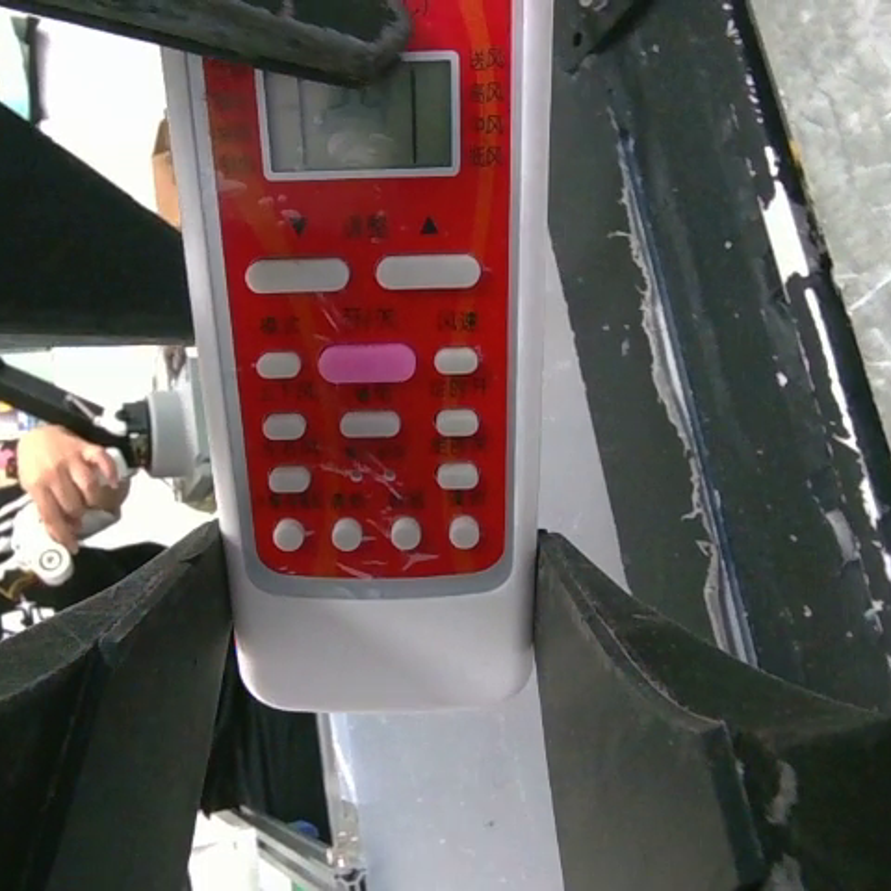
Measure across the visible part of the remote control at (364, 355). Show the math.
Actual span ≈ 5.0 cm
Edge pixels: (201, 355), (539, 355)
Span in the image = 539 - 201 = 338 px
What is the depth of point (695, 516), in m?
0.304
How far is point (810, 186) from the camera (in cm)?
26.1
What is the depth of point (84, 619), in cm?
9.7
